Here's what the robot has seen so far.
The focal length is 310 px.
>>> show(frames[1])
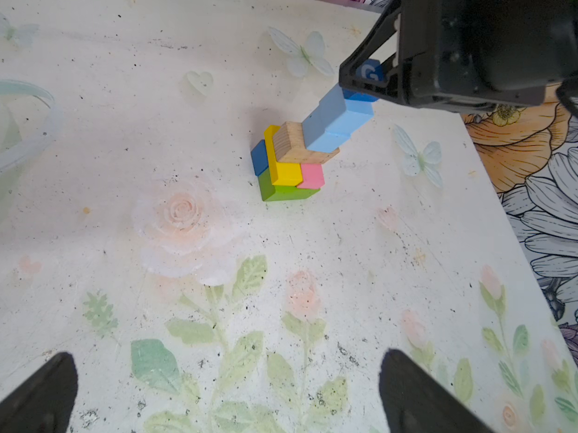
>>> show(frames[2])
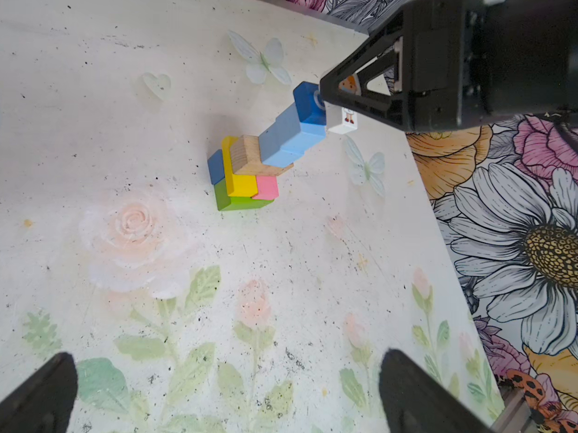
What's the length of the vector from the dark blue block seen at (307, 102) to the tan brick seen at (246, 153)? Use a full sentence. From the dark blue block seen at (307, 102) to the tan brick seen at (246, 153) it is 75 mm.
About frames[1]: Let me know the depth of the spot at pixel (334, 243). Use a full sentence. The distance between the lens and the spot at pixel (334, 243) is 394 mm.
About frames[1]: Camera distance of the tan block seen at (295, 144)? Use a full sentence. From the lens, the tan block seen at (295, 144) is about 305 mm away.
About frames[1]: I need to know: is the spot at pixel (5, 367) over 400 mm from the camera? No
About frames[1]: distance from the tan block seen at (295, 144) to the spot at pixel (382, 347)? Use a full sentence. Taking depth into account, the tan block seen at (295, 144) and the spot at pixel (382, 347) are 239 mm apart.
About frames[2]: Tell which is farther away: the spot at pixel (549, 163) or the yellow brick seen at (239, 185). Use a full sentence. Between the spot at pixel (549, 163) and the yellow brick seen at (239, 185), the more distant from the lens is the spot at pixel (549, 163).
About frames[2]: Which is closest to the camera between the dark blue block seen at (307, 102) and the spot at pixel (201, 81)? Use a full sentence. Comparing the dark blue block seen at (307, 102) and the spot at pixel (201, 81), the smaller distance from the camera belongs to the dark blue block seen at (307, 102).
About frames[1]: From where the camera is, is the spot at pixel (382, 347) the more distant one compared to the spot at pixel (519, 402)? No
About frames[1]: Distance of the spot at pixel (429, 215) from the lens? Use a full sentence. The spot at pixel (429, 215) appears at a camera distance of 507 mm.
